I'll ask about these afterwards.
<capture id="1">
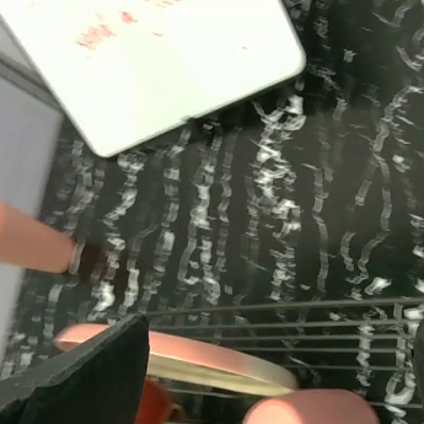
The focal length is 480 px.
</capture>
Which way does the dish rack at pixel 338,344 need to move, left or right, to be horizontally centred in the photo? Left.
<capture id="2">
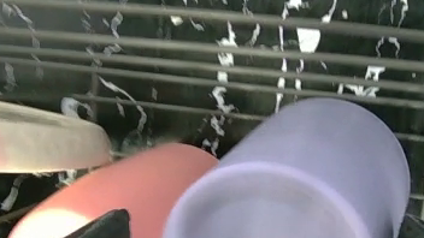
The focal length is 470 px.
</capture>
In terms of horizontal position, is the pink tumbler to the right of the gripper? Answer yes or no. No.
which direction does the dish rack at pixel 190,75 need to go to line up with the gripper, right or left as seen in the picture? Right.
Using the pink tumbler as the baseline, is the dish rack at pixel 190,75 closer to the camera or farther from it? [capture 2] Farther.
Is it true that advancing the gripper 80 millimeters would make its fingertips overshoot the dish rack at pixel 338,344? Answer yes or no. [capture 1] No.
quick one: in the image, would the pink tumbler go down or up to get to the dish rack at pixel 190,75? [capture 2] Up.
